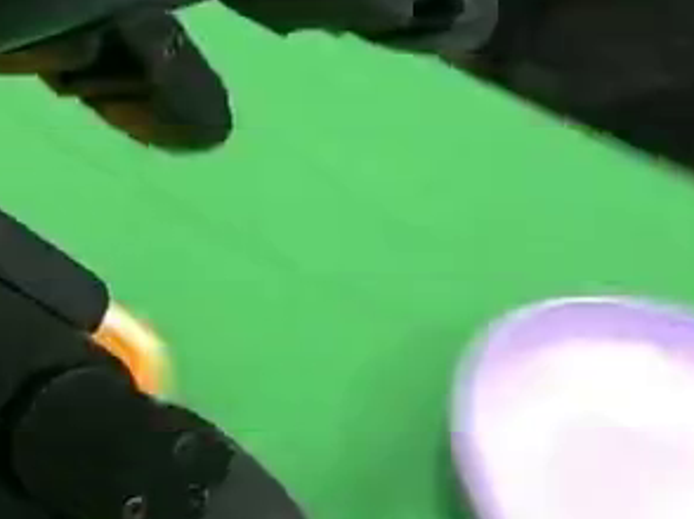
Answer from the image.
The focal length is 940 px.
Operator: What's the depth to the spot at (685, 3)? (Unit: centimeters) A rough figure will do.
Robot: 90 cm from the camera.
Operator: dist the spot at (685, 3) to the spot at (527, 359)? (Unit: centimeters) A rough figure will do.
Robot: I get 70 cm.
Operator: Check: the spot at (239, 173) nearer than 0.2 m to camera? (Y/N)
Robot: N.
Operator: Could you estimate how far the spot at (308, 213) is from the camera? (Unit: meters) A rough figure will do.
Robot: It's 0.37 m away.
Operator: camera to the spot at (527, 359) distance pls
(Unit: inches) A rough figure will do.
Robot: Depth: 13 in.
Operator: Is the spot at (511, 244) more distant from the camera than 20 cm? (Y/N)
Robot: Y.
